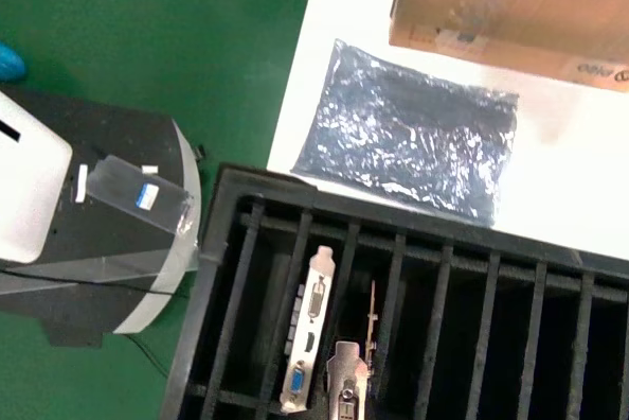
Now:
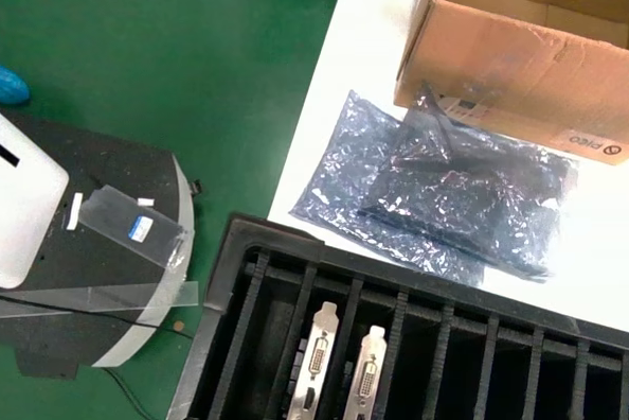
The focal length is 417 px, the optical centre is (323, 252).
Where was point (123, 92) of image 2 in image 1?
[119, 60]
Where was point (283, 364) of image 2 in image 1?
[283, 310]
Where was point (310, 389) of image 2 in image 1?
[310, 333]
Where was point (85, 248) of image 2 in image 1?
[95, 220]
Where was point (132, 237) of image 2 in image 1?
[140, 205]
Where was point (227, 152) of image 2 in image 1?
[228, 114]
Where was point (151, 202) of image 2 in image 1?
[155, 169]
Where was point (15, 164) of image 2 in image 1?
[17, 140]
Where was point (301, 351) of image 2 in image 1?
[299, 297]
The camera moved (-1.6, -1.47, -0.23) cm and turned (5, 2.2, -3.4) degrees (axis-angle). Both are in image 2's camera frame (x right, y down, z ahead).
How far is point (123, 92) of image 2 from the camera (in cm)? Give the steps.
Same point in image 1: (119, 60)
Lens distortion: small
With the camera's turn undone = (119, 60) rotated by (-5, -2.2, 3.4) degrees = (117, 88)
Parallax in x = 117 - 123 = -6 px, too small to triangulate
Estimated depth ~ 127.5 cm
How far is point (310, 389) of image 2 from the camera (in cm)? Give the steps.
Same point in image 1: (310, 333)
Lens distortion: small
With the camera's turn undone = (310, 333) rotated by (-5, -2.2, 3.4) degrees = (288, 370)
Parallax in x = 288 - 310 = -22 px
Pixels from centre = 288 - 323 = -35 px
Depth = (focal length * move right - pixels from centre * move ahead) / parallax = (417 * (-1.6) - (-35) * (-0.23)) / (-22) = (-667.2 - 8.05) / (-22) = -675.25 / (-22) = 30.7 cm
